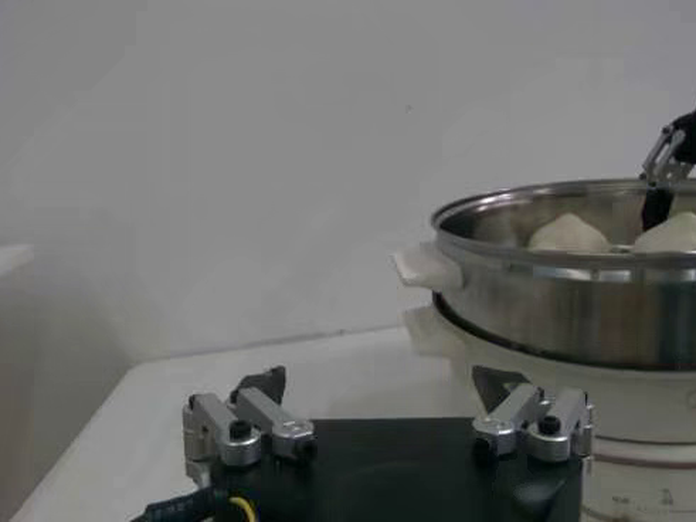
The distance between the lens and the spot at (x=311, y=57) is 61.6 cm.
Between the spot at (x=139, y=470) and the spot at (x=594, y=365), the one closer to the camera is the spot at (x=594, y=365).
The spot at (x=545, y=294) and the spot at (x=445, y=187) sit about 41.0 cm from each other.
